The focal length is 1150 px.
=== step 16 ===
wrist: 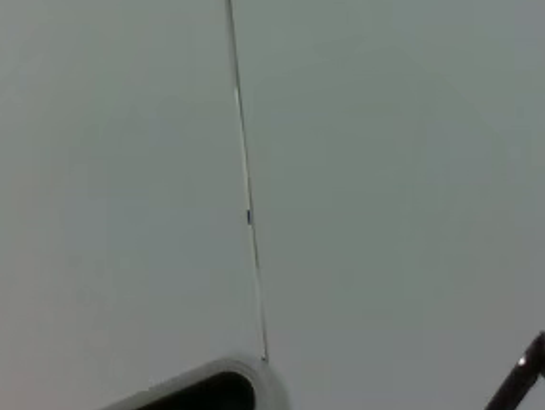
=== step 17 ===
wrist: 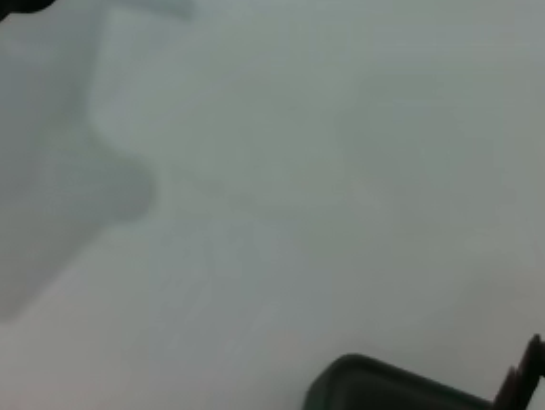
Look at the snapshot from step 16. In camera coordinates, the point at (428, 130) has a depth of 750 mm.
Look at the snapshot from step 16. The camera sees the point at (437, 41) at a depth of 751 mm.
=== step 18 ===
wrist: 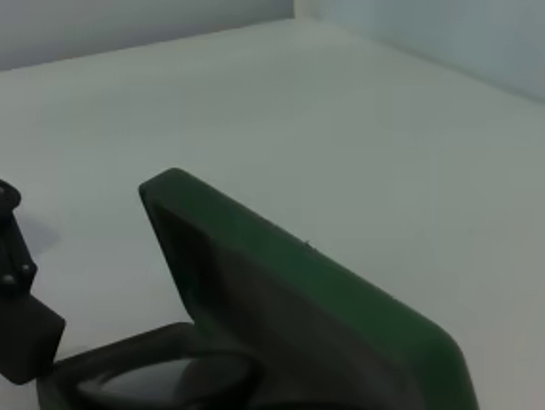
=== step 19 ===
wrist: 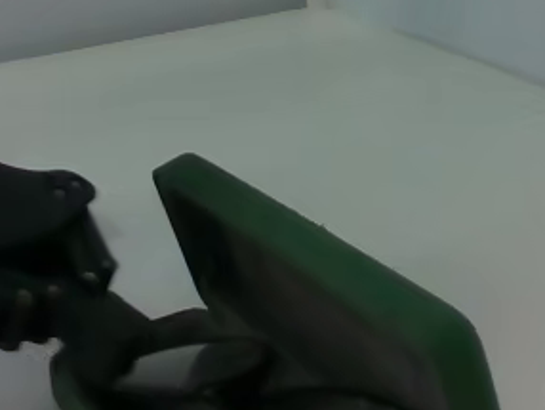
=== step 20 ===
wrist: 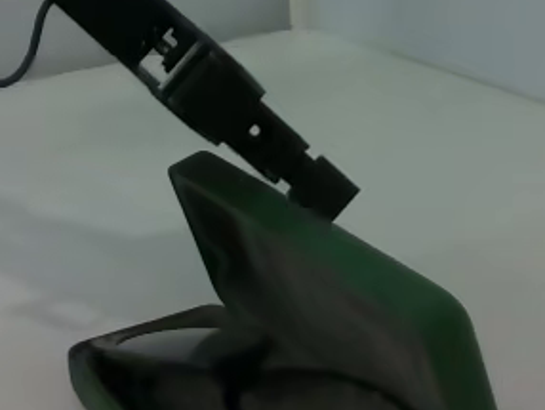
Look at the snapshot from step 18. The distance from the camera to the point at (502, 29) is 746 mm.
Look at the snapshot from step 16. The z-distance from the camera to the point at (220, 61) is 748 mm.
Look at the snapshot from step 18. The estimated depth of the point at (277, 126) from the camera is 744 mm.
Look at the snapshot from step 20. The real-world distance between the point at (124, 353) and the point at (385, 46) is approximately 496 mm.
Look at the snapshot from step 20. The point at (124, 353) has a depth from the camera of 450 mm.
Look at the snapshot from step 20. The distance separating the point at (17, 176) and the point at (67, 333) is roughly 205 mm.
